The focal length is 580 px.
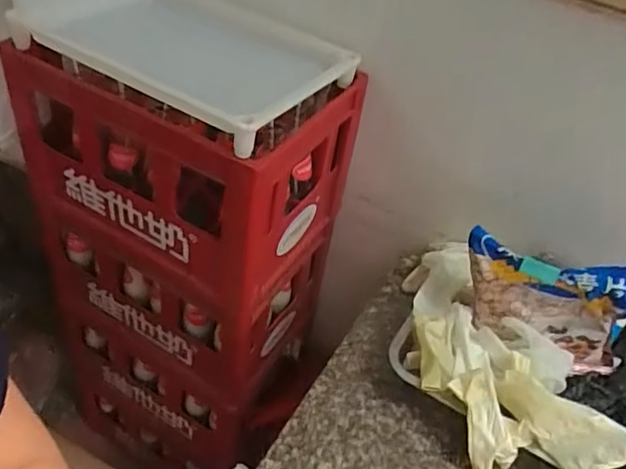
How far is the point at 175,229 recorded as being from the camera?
0.774m

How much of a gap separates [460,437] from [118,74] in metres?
0.589

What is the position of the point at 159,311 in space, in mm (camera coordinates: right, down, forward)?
(-255, 129, 954)

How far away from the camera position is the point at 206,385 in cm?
99.7

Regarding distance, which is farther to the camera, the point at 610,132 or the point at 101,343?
the point at 101,343

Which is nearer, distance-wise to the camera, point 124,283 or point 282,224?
point 282,224

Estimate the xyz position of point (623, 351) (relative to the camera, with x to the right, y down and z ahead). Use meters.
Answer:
(0.400, 0.152, 0.775)

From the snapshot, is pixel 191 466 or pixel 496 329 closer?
pixel 496 329

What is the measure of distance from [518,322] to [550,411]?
0.116 metres

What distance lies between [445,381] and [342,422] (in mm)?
132

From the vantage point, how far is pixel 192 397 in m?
1.083

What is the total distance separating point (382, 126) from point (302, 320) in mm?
646

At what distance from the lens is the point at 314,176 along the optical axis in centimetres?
83.4

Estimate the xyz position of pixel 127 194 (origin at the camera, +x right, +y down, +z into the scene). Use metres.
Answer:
(-0.258, -0.056, 0.795)

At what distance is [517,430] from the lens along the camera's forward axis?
65.7cm

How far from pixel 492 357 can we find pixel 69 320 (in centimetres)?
85.5

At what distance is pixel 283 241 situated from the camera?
2.656 ft

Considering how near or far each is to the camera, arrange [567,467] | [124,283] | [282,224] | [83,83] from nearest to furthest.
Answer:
1. [567,467]
2. [83,83]
3. [282,224]
4. [124,283]

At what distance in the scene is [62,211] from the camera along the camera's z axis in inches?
35.62

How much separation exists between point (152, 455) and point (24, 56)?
88.9cm

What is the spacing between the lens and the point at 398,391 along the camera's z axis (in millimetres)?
755

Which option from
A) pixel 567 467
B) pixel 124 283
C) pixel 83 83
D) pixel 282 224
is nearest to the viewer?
pixel 567 467

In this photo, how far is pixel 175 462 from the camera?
1.242 m
